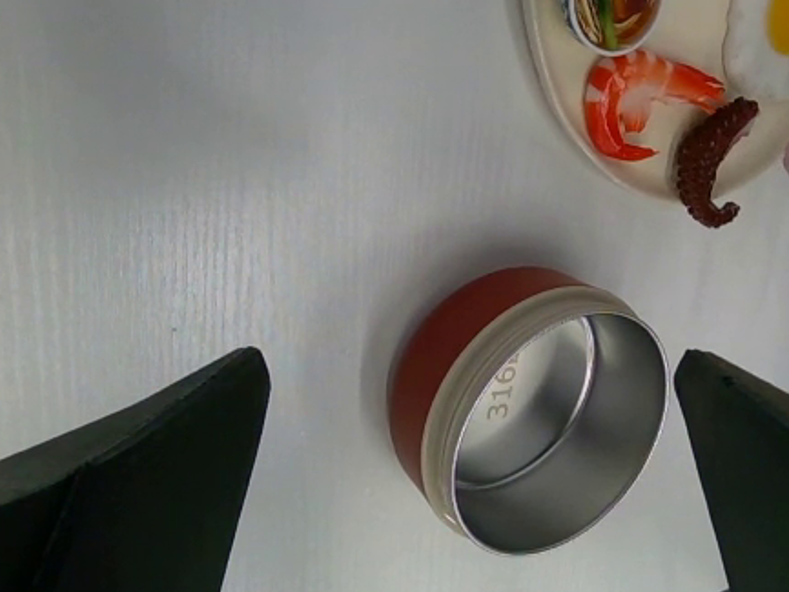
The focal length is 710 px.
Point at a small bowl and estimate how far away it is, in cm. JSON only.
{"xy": [529, 383], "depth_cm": 32.8}
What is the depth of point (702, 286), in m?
0.39
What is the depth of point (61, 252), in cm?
21.4
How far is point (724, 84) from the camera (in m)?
0.33
